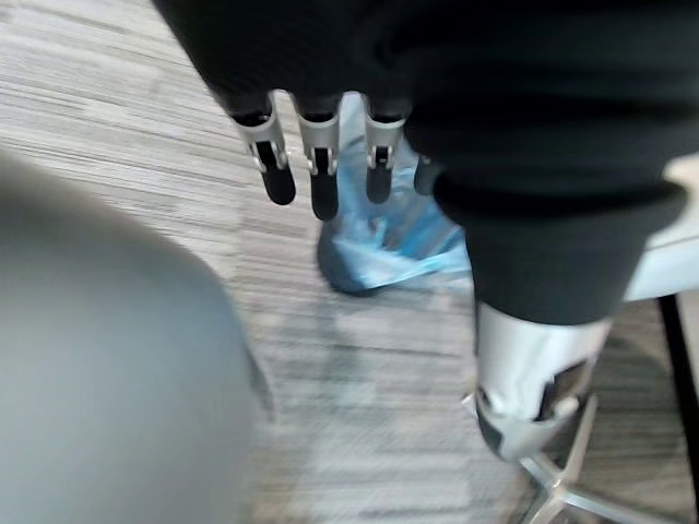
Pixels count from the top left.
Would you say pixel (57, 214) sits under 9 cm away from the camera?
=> No
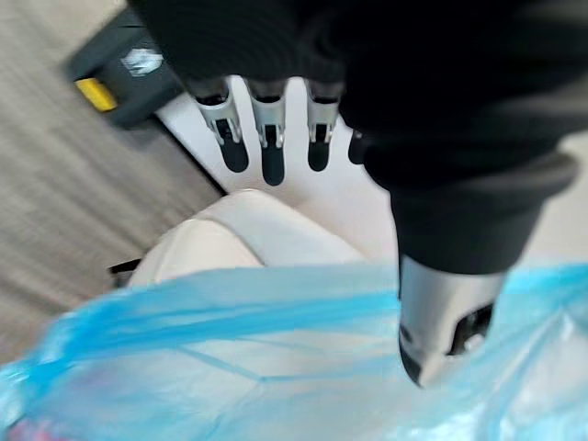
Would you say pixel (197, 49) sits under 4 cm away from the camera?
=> No
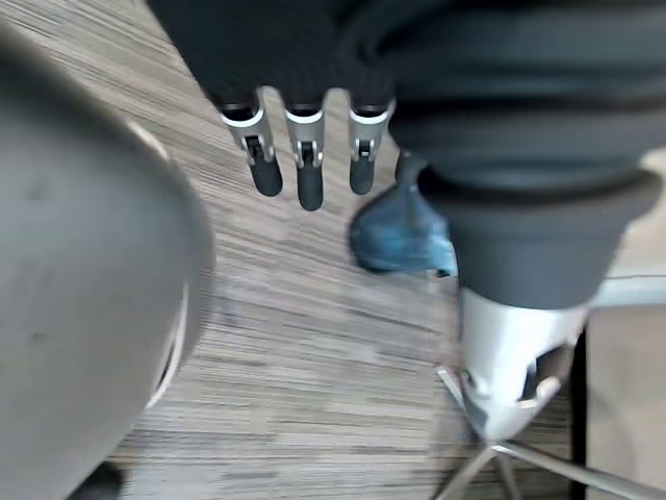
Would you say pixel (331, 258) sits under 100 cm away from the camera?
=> Yes
